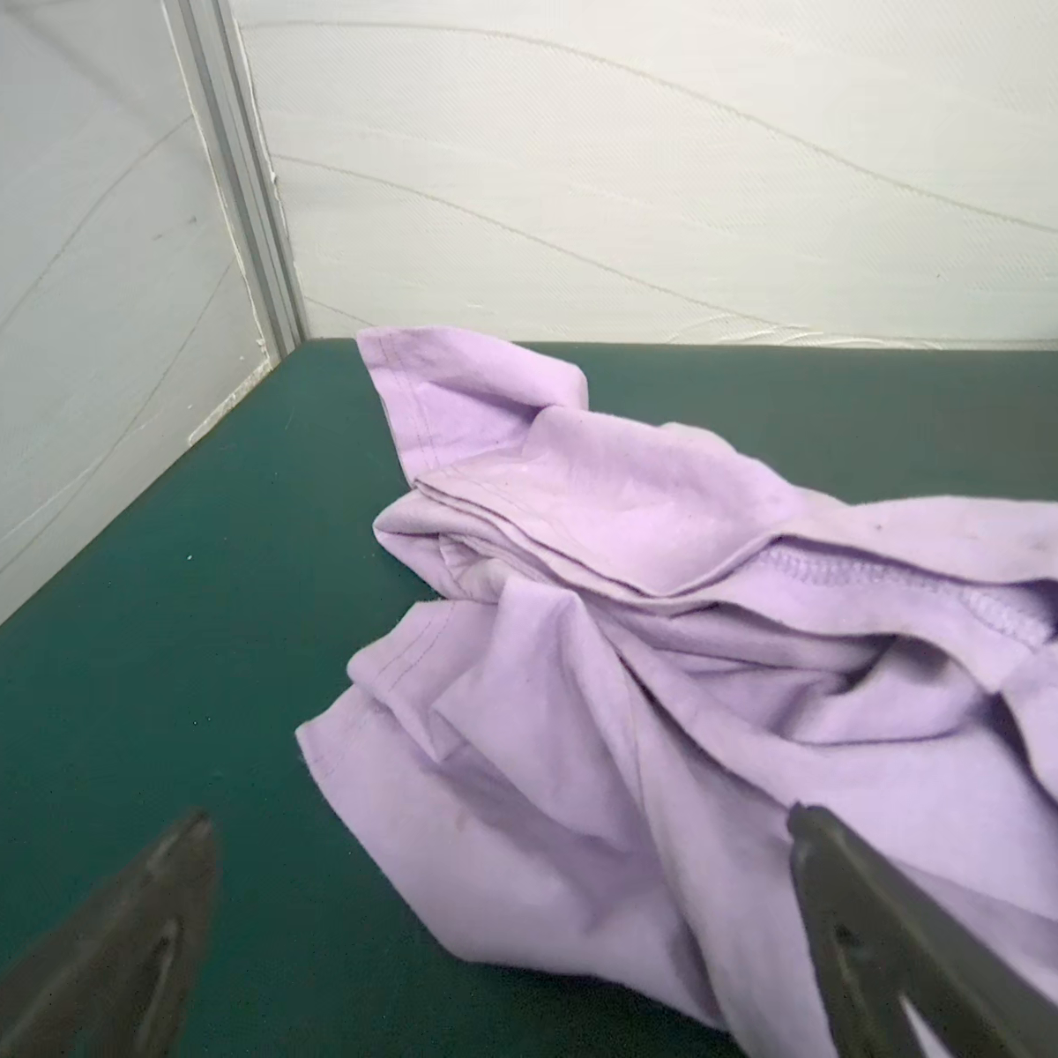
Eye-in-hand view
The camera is 18.8 cm above the table.
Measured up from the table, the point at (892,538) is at 9.2 cm.
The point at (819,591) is 8.1 cm above the table.
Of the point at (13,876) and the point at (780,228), the point at (780,228) is higher.
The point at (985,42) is 16.0 cm above the table.
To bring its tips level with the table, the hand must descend 9.1 cm.
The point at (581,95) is 15.1 cm above the table.
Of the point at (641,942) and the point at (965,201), the point at (965,201) is higher.
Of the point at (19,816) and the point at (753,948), the point at (19,816) is lower.
